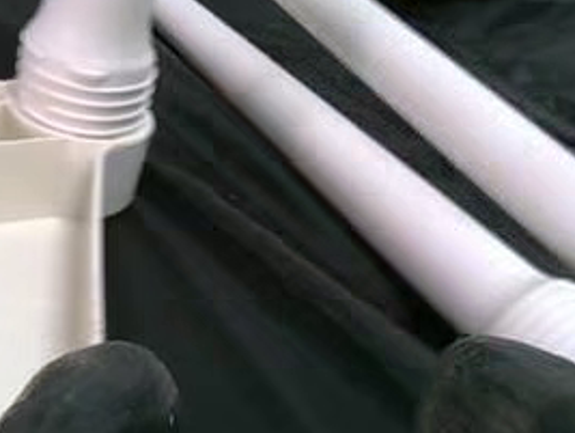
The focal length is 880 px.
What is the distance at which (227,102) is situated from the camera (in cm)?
45.8

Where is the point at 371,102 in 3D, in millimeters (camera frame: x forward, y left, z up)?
(496, -46, 61)

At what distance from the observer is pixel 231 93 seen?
1.496 feet

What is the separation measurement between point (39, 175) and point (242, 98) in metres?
0.17

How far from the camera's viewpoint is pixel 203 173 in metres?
0.40

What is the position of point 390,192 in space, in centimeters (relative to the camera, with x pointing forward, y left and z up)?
(36.6, -4.2, 0.9)

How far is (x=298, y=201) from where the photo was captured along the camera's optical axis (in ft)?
1.29

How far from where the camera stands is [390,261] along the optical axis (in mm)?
361

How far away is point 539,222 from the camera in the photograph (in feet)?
1.31

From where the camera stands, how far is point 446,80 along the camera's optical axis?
1.477 feet

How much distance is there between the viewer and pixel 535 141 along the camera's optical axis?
42.0 centimetres

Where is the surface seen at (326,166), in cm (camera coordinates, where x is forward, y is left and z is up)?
(39.2, -1.7, 2.1)

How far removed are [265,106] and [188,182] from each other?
0.07 meters

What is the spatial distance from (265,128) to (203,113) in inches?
1.41

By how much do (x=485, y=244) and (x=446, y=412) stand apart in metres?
0.25

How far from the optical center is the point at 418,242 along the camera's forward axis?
1.138ft
